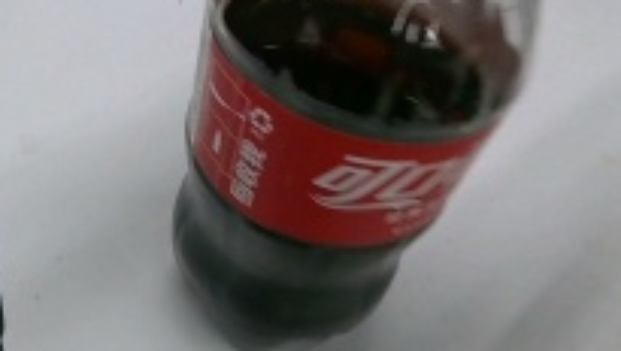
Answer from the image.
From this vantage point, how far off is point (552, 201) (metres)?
approx. 0.249 m
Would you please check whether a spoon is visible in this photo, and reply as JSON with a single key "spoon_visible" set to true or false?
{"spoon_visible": false}
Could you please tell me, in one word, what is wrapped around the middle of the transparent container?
Label
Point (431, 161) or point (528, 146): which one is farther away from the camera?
point (528, 146)
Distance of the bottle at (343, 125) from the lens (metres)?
approx. 0.111 m
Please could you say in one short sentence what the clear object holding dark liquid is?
It is a plastic bottle of cola.
